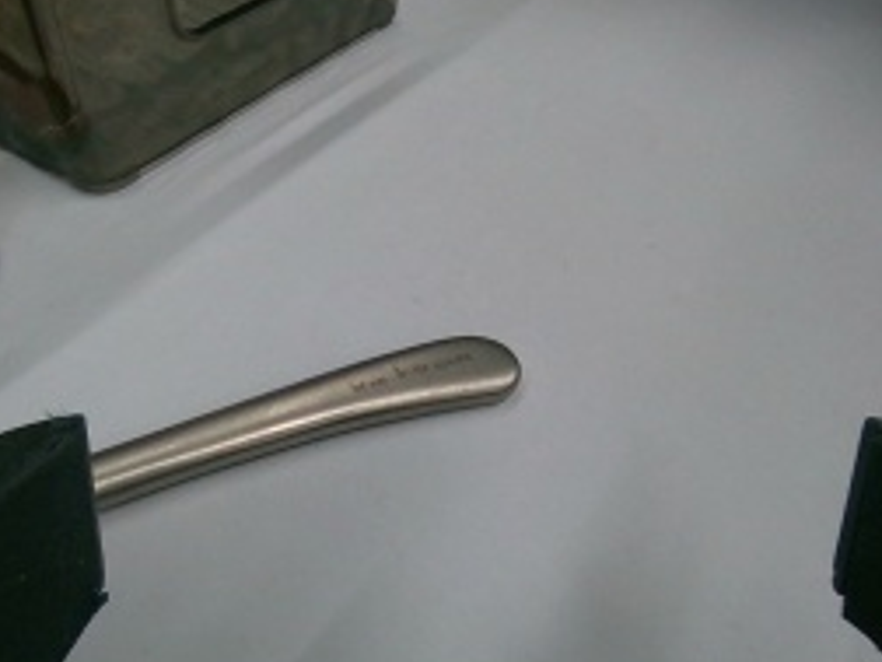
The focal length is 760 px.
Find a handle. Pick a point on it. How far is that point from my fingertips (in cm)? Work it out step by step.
Where the fingertips would meet: pixel (463, 443), depth ~ 11.4 cm
Handle: pixel (337, 401), depth ~ 16.6 cm
Ahead = object depth - fingertip depth = 16.6 - 11.4 = 5.2 cm
Right of the fingertips ~ -2.3 cm
Down from the fingertips ~ -0.6 cm
Straight-line distance = sqrt(ahead**2 + right**2 + down**2) = sqrt(5.2**2 + (-2.3)**2 + (-0.6)**2) = 5.7 cm
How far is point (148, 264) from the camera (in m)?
0.20
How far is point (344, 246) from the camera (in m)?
0.21
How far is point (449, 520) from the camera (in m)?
0.15
